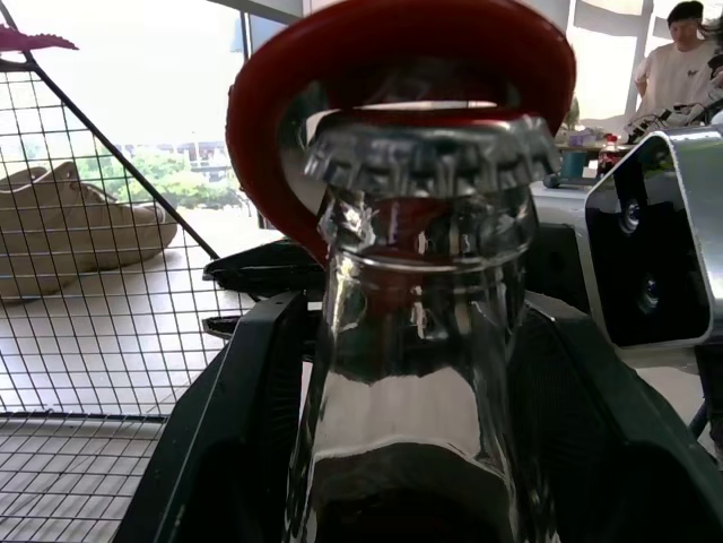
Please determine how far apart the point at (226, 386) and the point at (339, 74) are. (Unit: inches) roughly 1.9 in
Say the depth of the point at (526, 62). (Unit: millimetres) Roughly 61 mm from the viewpoint.
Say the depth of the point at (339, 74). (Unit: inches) Depth: 2.5 in.
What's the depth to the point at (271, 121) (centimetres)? It's 6.5 cm away.
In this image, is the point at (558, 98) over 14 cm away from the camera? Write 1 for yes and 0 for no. 0
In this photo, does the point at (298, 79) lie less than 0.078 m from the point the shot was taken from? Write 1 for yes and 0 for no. 1
